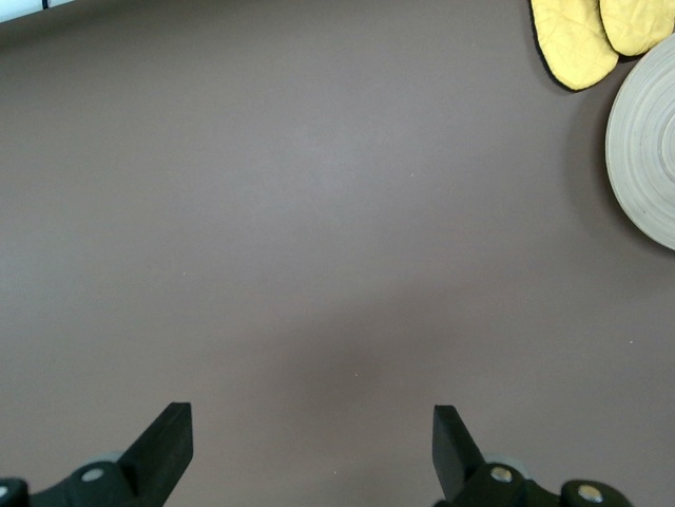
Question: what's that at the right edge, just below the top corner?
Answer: round off-white coiled disc, like a trivet or placemat

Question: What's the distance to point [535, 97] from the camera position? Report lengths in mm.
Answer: ~540 millimeters.

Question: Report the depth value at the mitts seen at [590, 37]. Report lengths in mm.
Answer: ~516 millimeters.

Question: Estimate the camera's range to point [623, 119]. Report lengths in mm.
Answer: ~512 millimeters.

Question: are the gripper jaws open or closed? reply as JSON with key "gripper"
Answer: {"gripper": "open"}

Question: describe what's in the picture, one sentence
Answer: A mostly bare grey-brown surface with two dark gripper fingers at the bottom, and yellow fabric pieces that look like mitts next to a round off-white coiled disc at the upper right.

